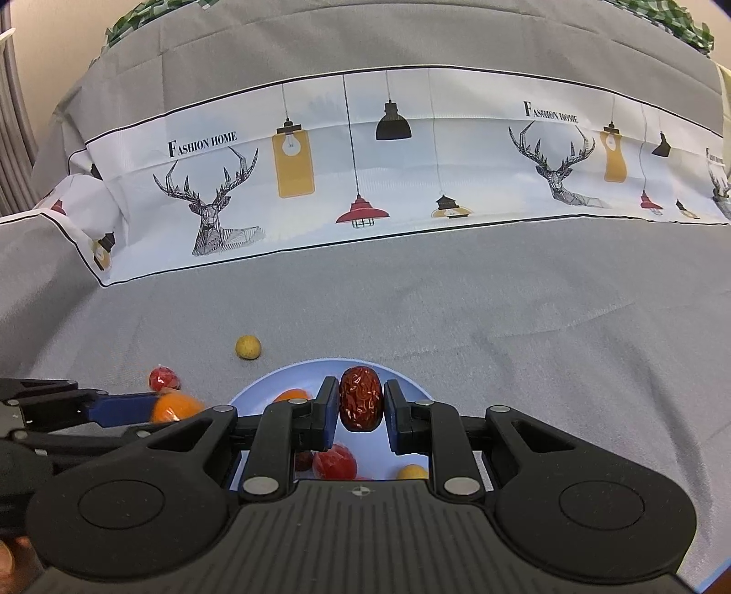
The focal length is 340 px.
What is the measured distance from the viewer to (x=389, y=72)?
0.455 metres

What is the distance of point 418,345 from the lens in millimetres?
335

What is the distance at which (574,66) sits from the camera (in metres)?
0.423

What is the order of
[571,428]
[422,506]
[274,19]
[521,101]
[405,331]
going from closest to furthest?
[422,506] < [571,428] < [405,331] < [274,19] < [521,101]

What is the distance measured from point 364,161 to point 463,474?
540mm

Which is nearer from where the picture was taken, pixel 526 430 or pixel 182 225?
pixel 526 430

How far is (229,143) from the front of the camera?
1.647ft

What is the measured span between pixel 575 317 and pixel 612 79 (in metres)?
0.533

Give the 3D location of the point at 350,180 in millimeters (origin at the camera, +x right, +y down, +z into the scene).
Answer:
(-19, -206, 537)

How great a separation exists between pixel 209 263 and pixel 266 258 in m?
0.094

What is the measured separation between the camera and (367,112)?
48.8cm

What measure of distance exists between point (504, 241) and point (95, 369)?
582 mm

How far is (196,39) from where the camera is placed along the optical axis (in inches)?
15.89

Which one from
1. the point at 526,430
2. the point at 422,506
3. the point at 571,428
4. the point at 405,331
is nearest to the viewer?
the point at 422,506

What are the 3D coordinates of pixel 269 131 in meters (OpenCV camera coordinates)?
(-0.153, -0.289, 0.499)

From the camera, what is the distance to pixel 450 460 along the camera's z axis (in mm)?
67

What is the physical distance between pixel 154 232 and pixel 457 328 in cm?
53.3

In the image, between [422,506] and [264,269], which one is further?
[264,269]

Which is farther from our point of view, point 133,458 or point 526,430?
point 526,430

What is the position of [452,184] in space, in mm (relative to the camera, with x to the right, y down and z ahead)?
(152, -204, 537)

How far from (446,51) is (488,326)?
0.447 m

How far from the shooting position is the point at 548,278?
38.3cm

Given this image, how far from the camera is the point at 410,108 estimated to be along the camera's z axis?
0.484 m
